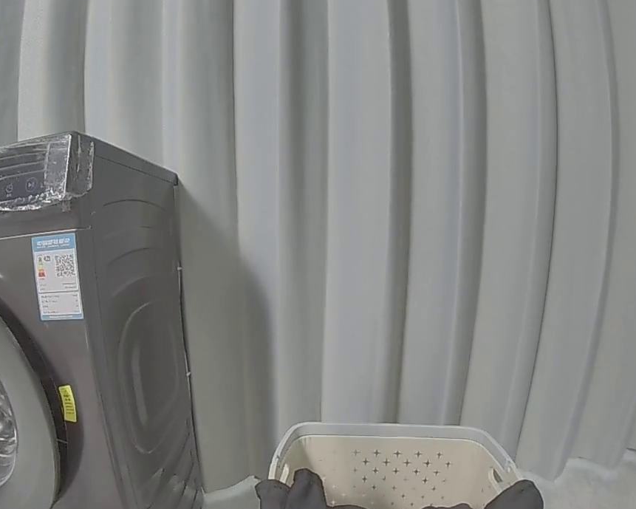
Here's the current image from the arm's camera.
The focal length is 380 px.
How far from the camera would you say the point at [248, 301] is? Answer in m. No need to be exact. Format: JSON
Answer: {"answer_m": 0.93}
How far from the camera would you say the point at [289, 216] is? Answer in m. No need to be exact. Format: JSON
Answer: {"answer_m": 0.86}
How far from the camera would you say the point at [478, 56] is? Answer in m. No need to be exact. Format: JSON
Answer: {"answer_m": 0.86}
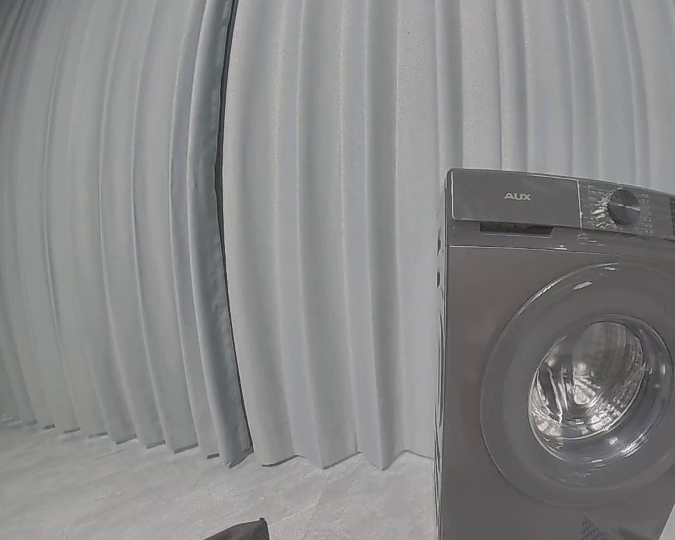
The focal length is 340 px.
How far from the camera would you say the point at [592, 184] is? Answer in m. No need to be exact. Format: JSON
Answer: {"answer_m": 0.46}
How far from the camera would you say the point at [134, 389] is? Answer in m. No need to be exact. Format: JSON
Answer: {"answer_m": 1.22}
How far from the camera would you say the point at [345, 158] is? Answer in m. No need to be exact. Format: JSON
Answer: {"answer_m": 0.99}
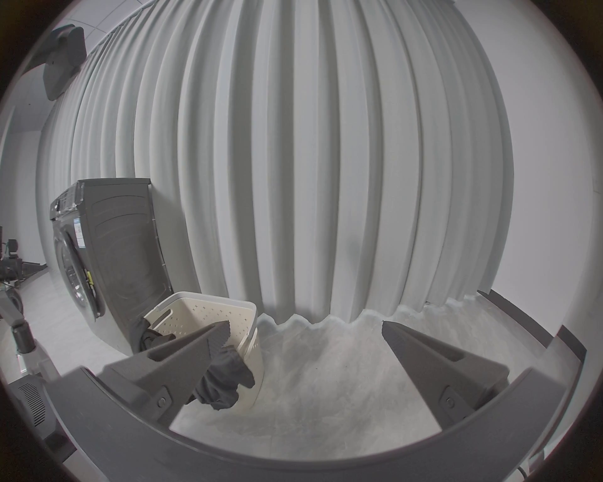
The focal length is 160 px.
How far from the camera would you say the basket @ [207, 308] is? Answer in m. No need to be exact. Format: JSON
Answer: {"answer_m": 0.55}
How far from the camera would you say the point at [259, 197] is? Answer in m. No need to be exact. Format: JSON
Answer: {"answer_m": 0.69}
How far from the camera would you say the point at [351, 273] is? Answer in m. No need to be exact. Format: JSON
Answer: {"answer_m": 0.76}
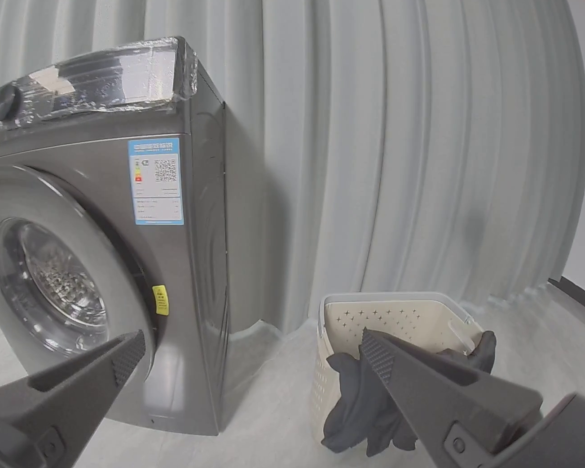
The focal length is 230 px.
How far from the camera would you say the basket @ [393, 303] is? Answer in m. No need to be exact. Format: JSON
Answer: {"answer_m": 0.62}
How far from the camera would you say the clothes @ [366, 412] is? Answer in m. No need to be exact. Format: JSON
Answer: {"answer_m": 0.33}
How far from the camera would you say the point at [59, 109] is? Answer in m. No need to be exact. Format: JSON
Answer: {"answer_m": 0.18}
